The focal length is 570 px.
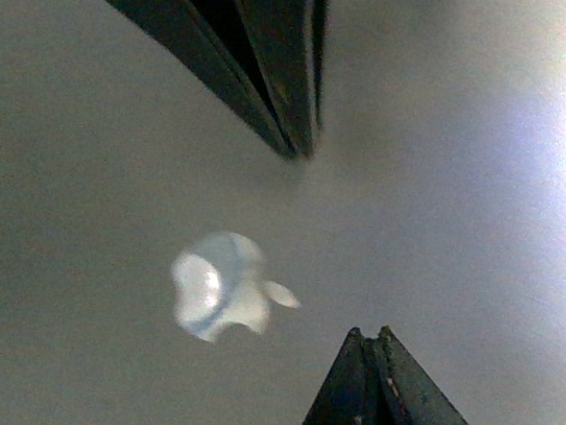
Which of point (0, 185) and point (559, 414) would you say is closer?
point (559, 414)

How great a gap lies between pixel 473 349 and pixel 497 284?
0.02 meters

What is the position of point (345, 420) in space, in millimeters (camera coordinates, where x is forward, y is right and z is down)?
(74, 8, 28)

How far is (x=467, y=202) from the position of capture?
13.8 centimetres

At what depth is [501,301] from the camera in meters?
0.13

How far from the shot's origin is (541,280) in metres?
0.13

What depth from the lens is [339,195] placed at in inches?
6.23

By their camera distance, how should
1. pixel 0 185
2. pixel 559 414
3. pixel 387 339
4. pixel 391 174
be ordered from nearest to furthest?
pixel 387 339 < pixel 559 414 < pixel 391 174 < pixel 0 185

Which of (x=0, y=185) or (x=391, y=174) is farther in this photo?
(x=0, y=185)

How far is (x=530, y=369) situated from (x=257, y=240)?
0.09 m

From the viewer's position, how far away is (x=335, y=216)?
6.26 inches

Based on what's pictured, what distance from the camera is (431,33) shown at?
5.80 inches

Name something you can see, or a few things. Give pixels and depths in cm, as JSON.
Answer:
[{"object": "shiny apple logo", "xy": [220, 287], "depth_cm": 18.2}]

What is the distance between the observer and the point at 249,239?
17.8cm

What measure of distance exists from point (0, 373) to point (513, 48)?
0.23 m

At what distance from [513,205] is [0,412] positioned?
0.22 m

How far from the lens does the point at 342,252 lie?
157 mm

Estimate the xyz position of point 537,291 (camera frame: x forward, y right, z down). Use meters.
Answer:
(0.128, 0.059, 0.018)
